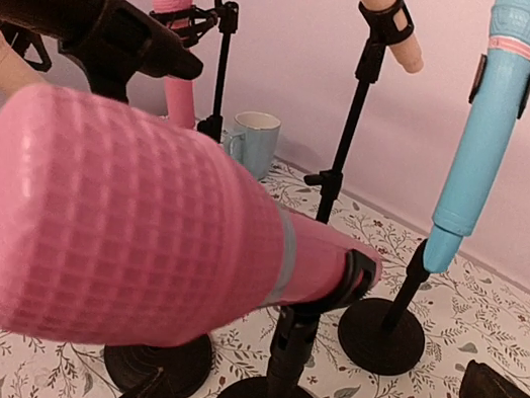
(1) Suppose the black microphone gets flicked horizontally so it leaves the picture as soon as possible. Does it go left or right?
Solution: Left.
(2) Turning the picture 90 degrees anticlockwise into portrait, which half would hold the black microphone, the top or bottom?
Solution: Bottom.
